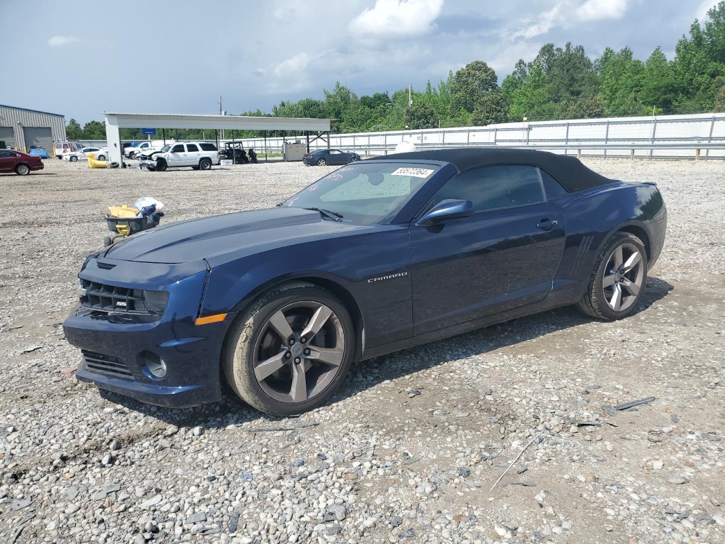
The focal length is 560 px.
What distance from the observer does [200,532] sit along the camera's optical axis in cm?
242

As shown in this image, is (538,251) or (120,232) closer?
(538,251)

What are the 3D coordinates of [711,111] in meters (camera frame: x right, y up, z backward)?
(33.03, 15.13, -53.38)

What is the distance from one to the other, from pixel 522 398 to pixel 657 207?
109 inches

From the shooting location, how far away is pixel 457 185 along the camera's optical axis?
4.09 m

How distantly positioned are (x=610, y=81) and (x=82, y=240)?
82274mm

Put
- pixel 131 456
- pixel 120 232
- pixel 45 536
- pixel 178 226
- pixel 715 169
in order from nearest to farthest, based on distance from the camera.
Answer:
pixel 45 536
pixel 131 456
pixel 178 226
pixel 120 232
pixel 715 169

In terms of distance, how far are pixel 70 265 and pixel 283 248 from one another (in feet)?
18.9

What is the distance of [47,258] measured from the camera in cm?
834

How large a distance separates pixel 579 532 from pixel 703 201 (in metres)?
12.7

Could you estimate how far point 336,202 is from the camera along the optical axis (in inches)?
172

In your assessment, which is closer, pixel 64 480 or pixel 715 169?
pixel 64 480

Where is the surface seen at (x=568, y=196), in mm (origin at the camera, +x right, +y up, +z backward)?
(1705, 621, -4672)

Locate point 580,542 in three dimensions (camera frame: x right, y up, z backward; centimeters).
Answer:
(88, -110, -229)

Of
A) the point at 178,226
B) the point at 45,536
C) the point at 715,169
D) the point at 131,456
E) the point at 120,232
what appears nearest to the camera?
the point at 45,536

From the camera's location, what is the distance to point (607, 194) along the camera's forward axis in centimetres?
487

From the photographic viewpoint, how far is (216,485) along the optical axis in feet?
9.00

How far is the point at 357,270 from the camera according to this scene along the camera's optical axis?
3473 mm

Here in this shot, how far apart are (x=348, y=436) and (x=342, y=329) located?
2.09 ft

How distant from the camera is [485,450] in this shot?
9.80ft

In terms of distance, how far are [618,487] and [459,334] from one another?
1978 millimetres

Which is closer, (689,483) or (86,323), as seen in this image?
(689,483)

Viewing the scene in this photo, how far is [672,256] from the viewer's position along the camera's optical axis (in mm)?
7473
